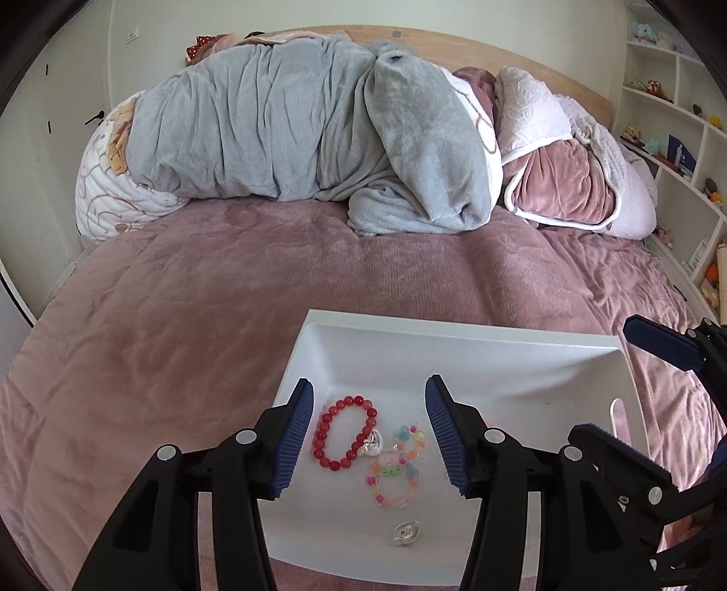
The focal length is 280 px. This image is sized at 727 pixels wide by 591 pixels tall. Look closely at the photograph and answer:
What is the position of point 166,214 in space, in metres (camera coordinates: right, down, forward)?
(-0.521, -0.260, 0.555)

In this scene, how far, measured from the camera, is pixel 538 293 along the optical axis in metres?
0.35

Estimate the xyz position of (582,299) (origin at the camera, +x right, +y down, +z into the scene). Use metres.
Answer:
(0.388, -0.027, 0.390)

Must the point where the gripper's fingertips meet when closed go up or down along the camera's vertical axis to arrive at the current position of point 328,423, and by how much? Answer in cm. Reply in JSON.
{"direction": "down", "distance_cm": 7.3}

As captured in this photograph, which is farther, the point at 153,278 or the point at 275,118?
the point at 275,118

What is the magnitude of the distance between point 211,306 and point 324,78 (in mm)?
503

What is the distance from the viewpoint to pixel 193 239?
478 millimetres

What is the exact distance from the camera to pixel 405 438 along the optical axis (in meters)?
0.24

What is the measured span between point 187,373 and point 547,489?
0.36 metres

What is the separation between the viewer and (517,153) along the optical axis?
46.3 cm

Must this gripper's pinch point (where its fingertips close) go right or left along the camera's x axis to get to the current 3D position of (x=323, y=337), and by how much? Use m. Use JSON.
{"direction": "left", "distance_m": 0.035}

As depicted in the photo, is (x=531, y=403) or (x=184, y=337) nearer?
(x=531, y=403)

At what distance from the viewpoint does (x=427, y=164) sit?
0.39m

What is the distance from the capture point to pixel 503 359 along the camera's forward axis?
0.21m

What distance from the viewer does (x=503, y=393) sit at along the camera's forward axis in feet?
0.83

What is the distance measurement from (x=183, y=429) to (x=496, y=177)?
1.968 feet

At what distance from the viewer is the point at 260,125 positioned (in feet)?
1.49

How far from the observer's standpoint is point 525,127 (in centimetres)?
42.7

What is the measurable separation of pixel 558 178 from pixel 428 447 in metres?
0.66

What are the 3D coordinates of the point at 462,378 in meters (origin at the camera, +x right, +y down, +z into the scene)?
(0.089, 0.059, 0.242)

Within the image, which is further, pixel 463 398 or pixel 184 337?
pixel 184 337

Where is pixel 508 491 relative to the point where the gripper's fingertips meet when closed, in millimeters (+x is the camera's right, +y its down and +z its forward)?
(34, 7, -80)

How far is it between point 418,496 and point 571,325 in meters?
0.30

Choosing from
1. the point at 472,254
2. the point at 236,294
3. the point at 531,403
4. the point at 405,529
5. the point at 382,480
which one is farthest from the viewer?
the point at 472,254

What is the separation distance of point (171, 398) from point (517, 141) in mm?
753

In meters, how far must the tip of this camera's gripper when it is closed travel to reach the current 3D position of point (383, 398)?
0.15

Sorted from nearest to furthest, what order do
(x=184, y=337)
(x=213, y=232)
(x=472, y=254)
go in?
(x=184, y=337)
(x=472, y=254)
(x=213, y=232)
